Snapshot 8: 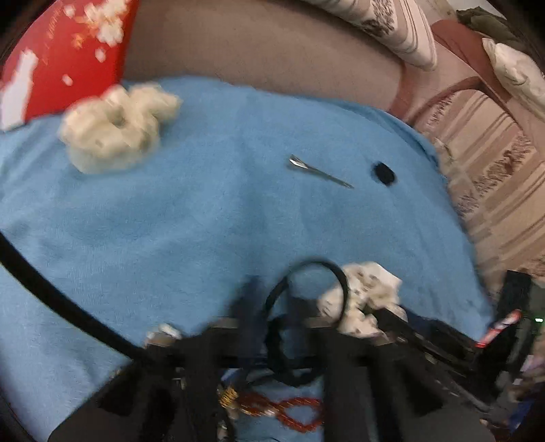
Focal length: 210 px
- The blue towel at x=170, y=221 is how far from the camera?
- 13.6 cm
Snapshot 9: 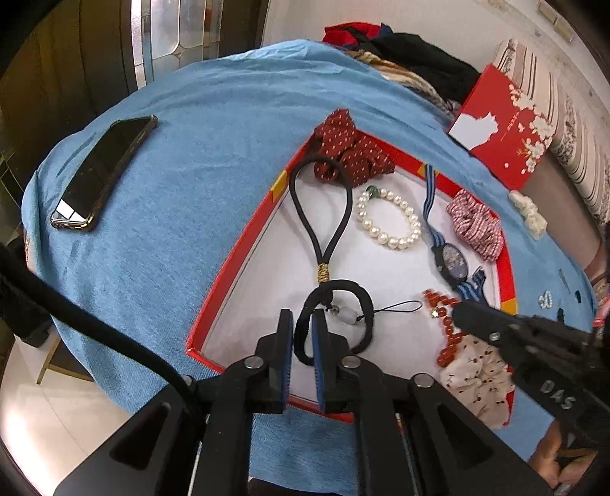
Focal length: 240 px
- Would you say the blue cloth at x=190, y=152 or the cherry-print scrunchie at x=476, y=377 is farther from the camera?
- the blue cloth
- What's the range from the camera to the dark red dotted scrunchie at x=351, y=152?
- 19.2 cm
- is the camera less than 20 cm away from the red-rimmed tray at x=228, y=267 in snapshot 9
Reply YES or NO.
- YES
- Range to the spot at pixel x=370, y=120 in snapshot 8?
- 36.3 cm
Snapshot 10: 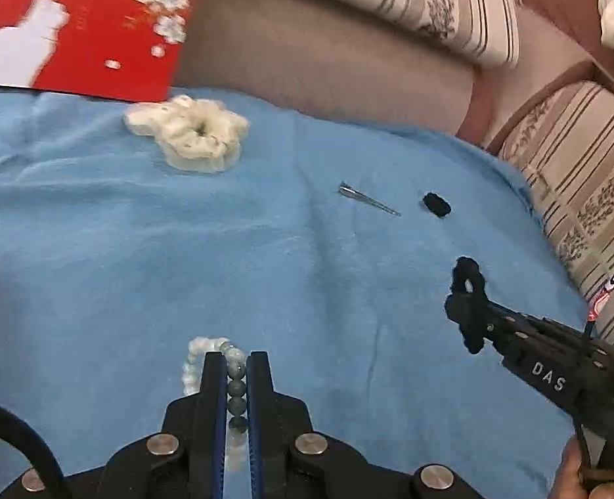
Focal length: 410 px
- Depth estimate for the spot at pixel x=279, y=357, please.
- 29.9 cm
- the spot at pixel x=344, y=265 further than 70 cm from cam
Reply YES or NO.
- NO
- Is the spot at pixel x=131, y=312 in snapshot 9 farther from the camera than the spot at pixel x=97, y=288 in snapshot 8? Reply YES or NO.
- YES
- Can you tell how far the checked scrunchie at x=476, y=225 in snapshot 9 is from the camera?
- 19.9 cm
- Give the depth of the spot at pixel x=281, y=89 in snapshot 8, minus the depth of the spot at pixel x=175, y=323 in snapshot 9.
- 18.4 cm
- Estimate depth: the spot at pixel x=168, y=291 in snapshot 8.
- 11.6 cm
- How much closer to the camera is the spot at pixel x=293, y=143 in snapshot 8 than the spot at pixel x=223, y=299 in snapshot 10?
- 7.9 cm
